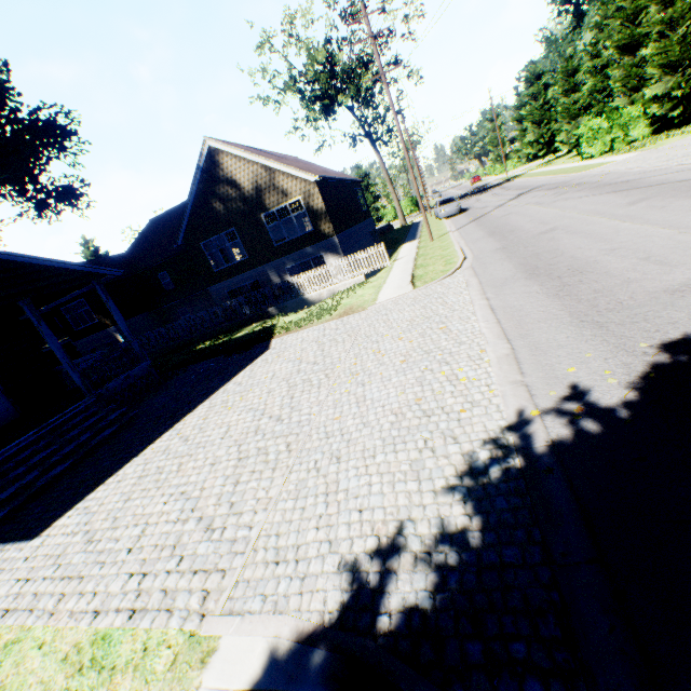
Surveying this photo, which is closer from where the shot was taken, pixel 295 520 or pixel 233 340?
pixel 295 520

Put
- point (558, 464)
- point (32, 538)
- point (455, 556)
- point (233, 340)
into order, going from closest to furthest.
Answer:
1. point (455, 556)
2. point (558, 464)
3. point (32, 538)
4. point (233, 340)

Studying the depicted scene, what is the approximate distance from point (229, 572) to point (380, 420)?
9.15ft

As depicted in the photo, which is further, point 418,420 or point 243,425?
point 243,425

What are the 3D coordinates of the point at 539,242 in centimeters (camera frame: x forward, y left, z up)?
(1164, -653, 347)

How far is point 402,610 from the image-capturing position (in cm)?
283

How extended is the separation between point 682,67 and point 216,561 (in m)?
38.5

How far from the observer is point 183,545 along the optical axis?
463cm

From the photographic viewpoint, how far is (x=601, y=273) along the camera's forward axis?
7422mm

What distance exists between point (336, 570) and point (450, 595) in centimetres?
111

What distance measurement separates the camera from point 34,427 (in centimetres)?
1064

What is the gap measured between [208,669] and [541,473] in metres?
3.53

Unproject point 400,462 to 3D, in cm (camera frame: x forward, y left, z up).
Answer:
(440, -69, -149)

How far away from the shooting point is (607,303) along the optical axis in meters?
6.17

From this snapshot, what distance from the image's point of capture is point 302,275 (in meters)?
20.2

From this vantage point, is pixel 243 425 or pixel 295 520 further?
pixel 243 425

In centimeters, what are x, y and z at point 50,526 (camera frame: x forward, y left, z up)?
(655, 560, -343)

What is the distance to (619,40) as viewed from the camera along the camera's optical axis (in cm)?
3027

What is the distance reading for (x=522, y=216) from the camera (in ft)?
57.1

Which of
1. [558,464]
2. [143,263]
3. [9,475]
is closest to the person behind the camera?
[558,464]

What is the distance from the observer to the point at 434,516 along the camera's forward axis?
11.5ft

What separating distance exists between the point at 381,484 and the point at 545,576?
187 centimetres

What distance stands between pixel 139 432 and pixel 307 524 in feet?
24.8
